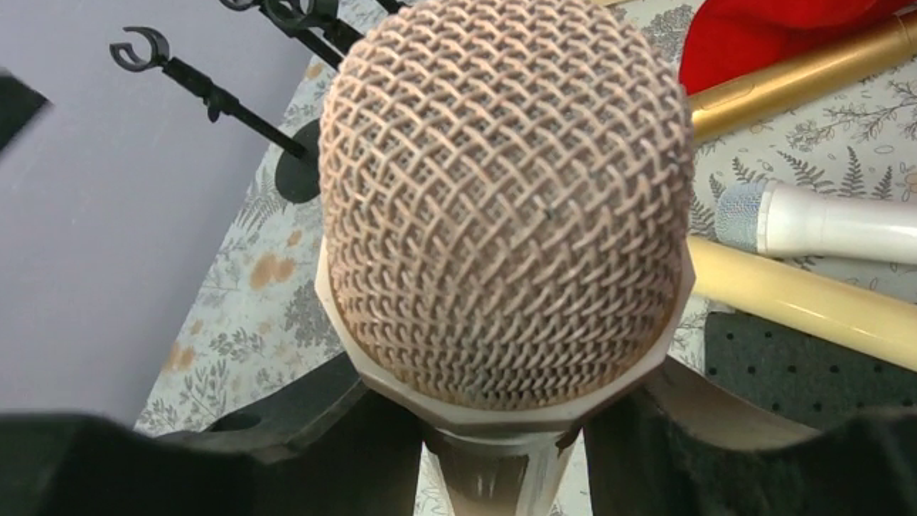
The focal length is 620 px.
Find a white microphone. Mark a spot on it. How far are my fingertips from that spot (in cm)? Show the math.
Where the fingertips would meet: at (502, 309), depth ≈ 14.9 cm
White microphone: at (778, 219), depth ≈ 35.1 cm
Ahead = object depth - fingertip depth = 35.1 - 14.9 = 20.2 cm
Right of the fingertips ≈ 15.7 cm
Down from the fingertips ≈ -2.6 cm
Total distance = √(ahead² + right² + down²) = √(20.2² + 15.7² + (-2.6)²) = 25.7 cm
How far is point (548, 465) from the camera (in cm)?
11.3
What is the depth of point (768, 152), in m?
0.42
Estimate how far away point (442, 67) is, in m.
0.07
